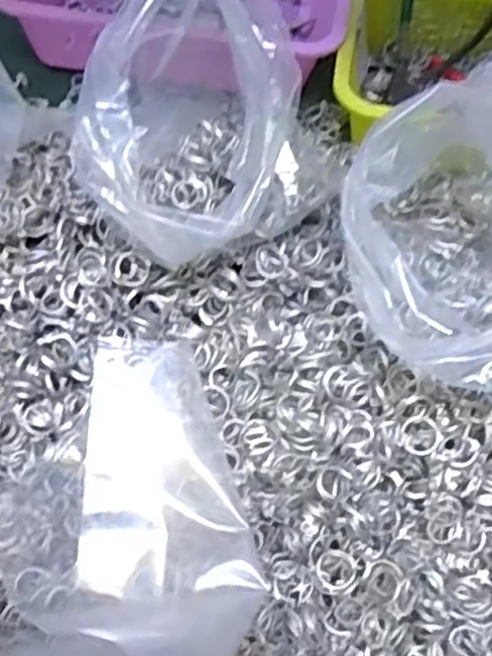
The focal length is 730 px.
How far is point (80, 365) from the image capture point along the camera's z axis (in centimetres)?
43.7

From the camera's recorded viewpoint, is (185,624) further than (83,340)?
No

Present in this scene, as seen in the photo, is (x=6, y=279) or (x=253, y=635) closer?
(x=253, y=635)

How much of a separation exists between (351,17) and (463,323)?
12.97 inches

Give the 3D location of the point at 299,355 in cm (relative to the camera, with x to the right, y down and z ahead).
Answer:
(3.2, 1.6, 44.0)

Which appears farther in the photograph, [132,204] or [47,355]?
[47,355]

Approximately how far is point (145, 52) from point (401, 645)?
0.367 metres

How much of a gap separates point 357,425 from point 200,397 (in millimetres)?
93

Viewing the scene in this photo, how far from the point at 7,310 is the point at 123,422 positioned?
0.098 m

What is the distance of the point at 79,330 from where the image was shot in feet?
1.440

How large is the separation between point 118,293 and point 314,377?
12.9cm

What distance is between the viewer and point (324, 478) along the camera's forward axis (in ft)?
1.412

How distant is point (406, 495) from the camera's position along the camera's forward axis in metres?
0.433

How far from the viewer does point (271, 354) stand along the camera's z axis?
44.4cm

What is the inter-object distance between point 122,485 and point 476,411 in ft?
0.703

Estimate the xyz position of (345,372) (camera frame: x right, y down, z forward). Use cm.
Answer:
(5.9, 2.6, 43.6)

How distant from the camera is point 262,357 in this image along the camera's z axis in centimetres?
44.1

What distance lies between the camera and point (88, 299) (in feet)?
1.433

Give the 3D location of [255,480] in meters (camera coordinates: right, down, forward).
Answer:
(0.005, 0.088, 0.421)

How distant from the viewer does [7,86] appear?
0.391 metres

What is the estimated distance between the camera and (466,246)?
48.9 cm
